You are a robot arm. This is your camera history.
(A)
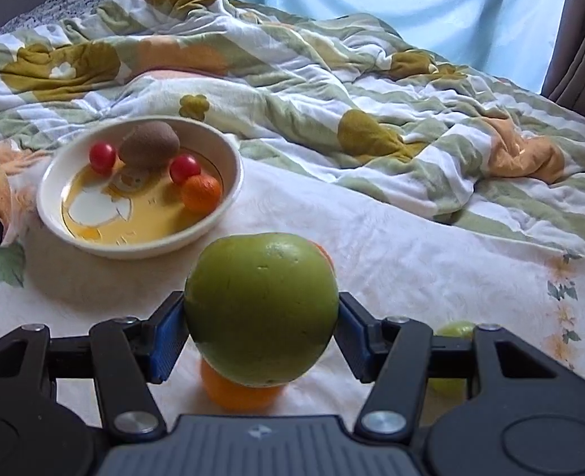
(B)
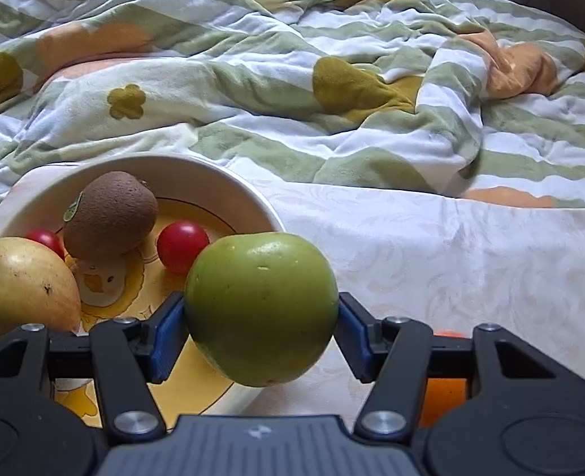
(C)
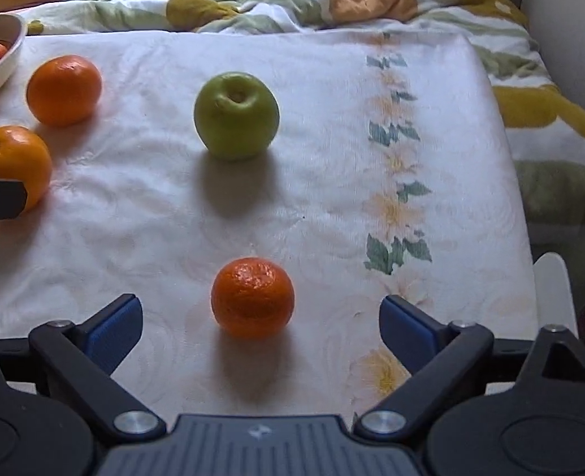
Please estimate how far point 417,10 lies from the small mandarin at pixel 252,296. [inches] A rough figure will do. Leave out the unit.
32
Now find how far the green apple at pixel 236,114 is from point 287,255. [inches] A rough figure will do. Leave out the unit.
3
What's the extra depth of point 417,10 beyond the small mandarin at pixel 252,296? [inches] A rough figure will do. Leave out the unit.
23
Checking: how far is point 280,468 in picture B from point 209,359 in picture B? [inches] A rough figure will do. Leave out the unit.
3
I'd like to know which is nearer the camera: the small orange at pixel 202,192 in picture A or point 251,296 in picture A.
point 251,296 in picture A
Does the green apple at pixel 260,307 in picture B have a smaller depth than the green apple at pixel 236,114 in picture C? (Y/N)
Y.
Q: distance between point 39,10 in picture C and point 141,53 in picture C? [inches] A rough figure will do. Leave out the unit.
23
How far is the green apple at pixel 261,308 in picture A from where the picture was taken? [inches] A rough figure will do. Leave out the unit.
4
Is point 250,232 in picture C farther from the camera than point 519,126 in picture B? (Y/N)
N.
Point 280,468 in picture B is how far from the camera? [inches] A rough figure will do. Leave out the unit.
2
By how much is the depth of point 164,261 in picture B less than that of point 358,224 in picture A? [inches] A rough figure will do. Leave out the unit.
6
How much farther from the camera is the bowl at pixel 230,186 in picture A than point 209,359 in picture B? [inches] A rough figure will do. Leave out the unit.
9
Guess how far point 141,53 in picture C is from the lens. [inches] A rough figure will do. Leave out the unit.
12
